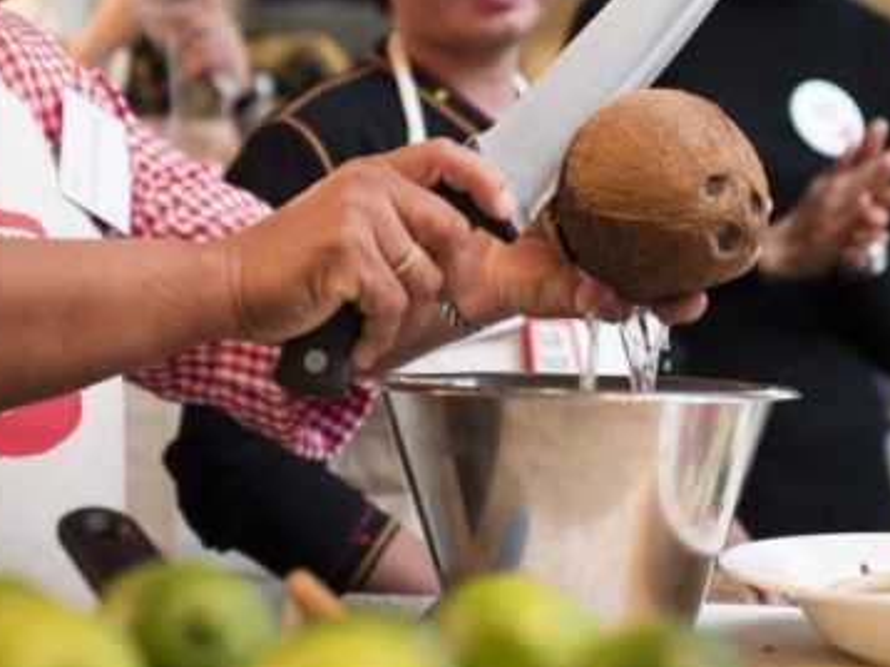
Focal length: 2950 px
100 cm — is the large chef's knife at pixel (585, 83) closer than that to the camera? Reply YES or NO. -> NO
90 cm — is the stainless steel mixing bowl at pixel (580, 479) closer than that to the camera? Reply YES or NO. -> NO
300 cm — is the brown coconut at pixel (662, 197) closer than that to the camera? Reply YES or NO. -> YES
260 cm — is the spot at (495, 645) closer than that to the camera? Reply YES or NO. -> YES
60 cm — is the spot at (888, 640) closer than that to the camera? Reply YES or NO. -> NO
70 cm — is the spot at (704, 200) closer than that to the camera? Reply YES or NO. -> NO
